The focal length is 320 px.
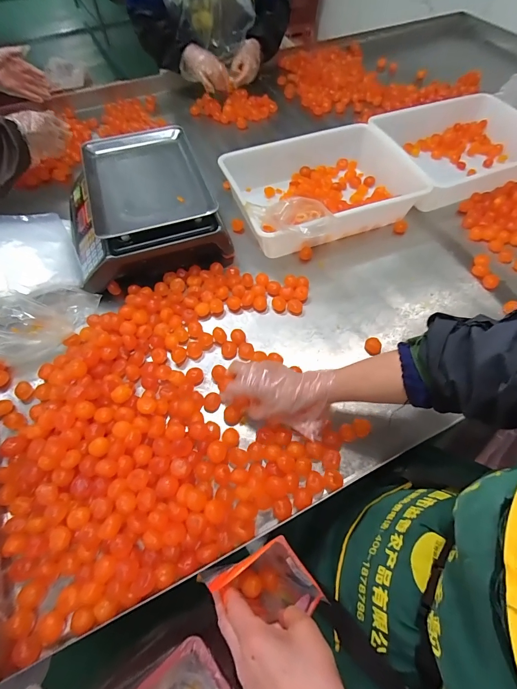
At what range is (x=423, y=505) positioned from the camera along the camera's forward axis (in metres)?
0.368

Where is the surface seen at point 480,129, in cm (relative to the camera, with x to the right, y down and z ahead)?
(63.3, -61.5, 91.5)

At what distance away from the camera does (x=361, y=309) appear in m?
0.673

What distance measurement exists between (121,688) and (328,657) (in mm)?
398

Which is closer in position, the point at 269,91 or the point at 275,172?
the point at 275,172

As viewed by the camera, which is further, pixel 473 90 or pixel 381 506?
pixel 473 90

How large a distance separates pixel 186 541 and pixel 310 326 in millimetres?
430

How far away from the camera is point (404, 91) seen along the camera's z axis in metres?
1.061

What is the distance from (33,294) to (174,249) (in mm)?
282

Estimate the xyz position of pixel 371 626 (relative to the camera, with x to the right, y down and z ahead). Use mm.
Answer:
(115, 288, 328)

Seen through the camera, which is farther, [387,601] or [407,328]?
[407,328]

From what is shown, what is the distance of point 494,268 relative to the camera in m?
0.710

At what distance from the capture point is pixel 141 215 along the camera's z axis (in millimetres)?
622

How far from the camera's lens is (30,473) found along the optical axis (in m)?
0.471

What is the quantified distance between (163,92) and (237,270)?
2.584 ft

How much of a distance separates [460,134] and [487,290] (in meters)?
0.553

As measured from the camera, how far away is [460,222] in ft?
2.582

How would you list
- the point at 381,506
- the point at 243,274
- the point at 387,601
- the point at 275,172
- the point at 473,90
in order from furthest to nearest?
1. the point at 473,90
2. the point at 275,172
3. the point at 243,274
4. the point at 381,506
5. the point at 387,601

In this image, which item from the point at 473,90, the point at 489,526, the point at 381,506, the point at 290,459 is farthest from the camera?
the point at 473,90

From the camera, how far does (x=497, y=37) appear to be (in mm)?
1243

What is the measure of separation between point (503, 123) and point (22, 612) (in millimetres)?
1446

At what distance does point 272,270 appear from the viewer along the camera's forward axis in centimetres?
70.7

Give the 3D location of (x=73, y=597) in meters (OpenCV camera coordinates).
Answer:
(-0.241, 0.329, 0.418)
